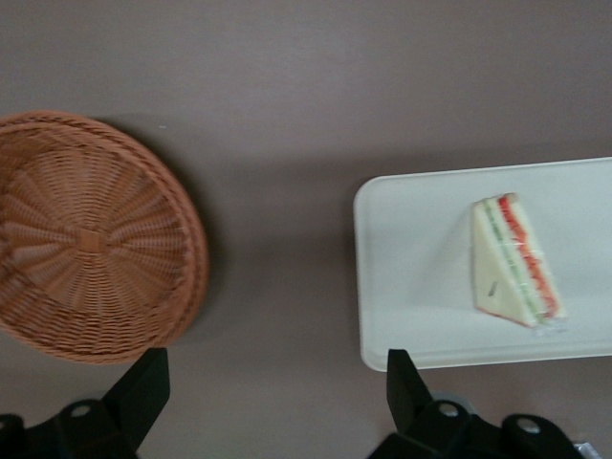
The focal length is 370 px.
How much approach distance remains between the fingertips and the reddish-brown wicker basket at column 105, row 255?
Options: 41.1cm | 20.0cm | 28.7cm
28.7cm

For alignment with the reddish-brown wicker basket, is a rightward move of the end effector required?
Options: No | Yes
No

